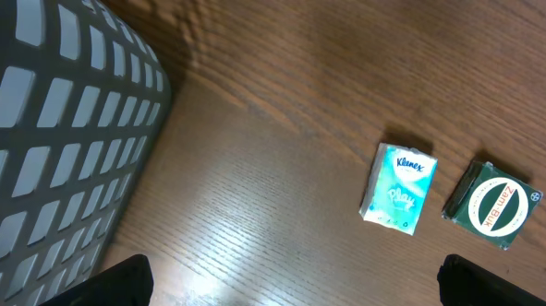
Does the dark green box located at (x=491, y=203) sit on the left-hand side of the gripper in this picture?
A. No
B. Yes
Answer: A.
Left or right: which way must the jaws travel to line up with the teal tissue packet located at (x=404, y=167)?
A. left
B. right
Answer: B.
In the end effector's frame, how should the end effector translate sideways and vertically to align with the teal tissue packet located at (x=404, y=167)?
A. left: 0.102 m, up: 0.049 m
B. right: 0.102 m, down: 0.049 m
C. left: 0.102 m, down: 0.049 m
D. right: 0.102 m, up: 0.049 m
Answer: B.
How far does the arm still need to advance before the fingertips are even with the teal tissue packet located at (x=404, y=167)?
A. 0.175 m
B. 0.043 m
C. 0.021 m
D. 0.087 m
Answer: A.
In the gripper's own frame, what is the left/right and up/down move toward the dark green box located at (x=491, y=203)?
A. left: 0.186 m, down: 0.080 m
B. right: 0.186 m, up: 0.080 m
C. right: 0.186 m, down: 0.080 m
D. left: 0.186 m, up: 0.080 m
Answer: C.
